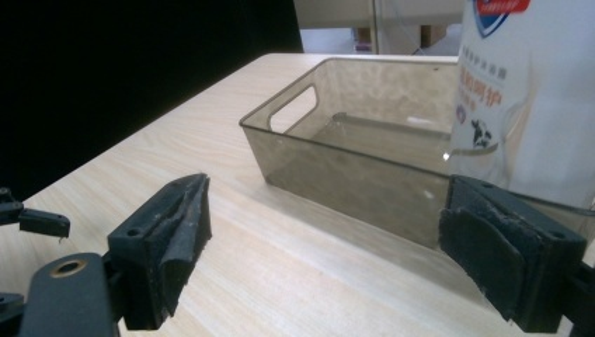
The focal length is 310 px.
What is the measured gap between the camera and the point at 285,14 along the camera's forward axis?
1429 mm

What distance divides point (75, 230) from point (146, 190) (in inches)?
3.45

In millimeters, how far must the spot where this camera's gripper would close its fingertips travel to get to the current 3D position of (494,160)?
109

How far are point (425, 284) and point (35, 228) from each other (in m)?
0.346

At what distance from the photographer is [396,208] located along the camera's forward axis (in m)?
0.218

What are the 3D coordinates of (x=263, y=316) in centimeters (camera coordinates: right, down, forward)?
(-2.4, 10.6, 21.8)

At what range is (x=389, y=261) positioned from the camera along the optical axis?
227 mm

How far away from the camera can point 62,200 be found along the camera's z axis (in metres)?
0.413

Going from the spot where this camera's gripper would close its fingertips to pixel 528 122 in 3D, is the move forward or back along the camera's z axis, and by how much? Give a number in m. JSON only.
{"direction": "forward", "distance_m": 0.024}

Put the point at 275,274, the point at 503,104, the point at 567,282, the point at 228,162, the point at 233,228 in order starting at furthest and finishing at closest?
the point at 228,162 > the point at 233,228 > the point at 275,274 > the point at 503,104 > the point at 567,282

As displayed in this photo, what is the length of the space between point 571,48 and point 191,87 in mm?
1459

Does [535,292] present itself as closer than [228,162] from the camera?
Yes

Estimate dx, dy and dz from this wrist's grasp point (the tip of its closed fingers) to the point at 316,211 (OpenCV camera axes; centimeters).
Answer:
(0.9, 3.3, 17.1)

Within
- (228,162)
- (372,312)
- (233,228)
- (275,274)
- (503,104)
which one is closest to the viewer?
(503,104)

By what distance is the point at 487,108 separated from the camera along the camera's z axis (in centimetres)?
15.6

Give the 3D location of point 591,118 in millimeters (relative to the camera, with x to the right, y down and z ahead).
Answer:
(118, -20, 121)

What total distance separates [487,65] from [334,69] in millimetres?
231

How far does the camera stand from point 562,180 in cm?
14.0

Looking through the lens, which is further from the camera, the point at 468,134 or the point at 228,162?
the point at 228,162

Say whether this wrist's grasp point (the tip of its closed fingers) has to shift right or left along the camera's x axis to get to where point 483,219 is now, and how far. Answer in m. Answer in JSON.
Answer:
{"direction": "right", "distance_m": 0.039}

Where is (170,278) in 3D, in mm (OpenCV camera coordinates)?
(-30, 26, 71)

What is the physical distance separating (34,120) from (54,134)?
0.229 feet

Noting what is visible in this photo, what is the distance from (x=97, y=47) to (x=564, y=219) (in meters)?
1.352

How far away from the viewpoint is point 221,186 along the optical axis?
35.0 cm

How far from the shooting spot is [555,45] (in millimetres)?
115

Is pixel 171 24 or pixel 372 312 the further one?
pixel 171 24

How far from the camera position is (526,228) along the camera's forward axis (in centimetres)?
6.7
